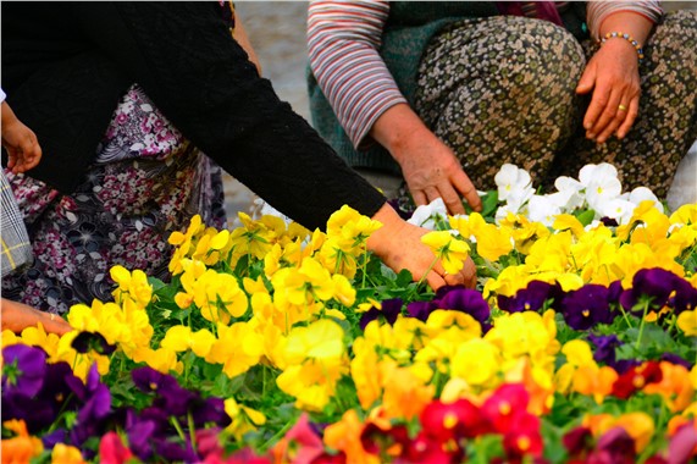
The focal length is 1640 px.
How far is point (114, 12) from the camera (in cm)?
183.0
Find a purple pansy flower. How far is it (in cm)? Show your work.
Position in the image: (530, 297)
Edge pixels: (499, 307), (560, 287)
Size in the image = √((560 - 499)² + (307 - 287)²) = 64 px
Real size ≈ 6.5 cm
Depth = focal length × real size / size in the image = 1640 × 6.5 / 64 = 166.6 cm
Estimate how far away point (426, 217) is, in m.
2.13
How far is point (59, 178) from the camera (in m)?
1.96
